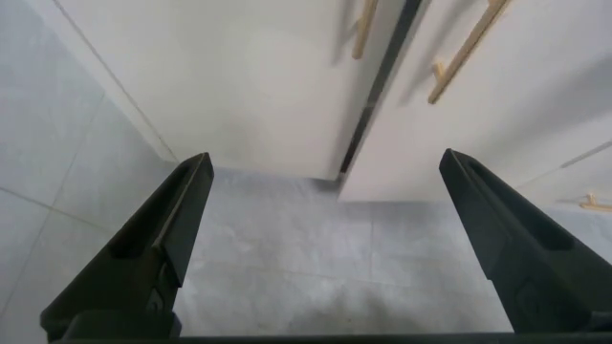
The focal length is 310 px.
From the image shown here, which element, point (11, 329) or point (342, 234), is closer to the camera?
point (11, 329)

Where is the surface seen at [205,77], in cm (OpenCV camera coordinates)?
(-14.7, -14.7, 45.1)

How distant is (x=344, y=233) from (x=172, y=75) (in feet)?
1.880

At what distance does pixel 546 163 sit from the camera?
1.951 ft

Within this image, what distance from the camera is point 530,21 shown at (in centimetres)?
31.9

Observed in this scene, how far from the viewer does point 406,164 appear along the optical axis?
63.7 centimetres

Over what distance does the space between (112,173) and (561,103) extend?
2.442 ft

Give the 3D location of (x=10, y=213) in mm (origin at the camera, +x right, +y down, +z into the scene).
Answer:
(-370, 45, 379)

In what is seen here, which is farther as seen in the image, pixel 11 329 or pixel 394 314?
pixel 394 314

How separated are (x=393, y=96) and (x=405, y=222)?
0.500 meters

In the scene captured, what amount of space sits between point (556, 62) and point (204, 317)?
821 mm

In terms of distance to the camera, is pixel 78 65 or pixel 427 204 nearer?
pixel 78 65

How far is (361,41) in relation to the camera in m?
0.332

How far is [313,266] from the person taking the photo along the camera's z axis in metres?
0.795

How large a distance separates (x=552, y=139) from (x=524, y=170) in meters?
0.127

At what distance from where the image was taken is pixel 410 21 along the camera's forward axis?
13.33 inches

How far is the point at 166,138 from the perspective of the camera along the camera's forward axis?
62.9 centimetres

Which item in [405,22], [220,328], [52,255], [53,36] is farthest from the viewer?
[220,328]

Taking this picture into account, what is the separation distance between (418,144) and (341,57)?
0.824ft

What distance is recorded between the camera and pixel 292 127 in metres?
0.559

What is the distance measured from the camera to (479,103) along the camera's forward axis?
0.448m

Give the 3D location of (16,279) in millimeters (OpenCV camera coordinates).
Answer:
(-381, 134, 399)

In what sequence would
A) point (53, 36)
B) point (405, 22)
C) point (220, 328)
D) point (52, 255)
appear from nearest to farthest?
point (405, 22), point (53, 36), point (52, 255), point (220, 328)
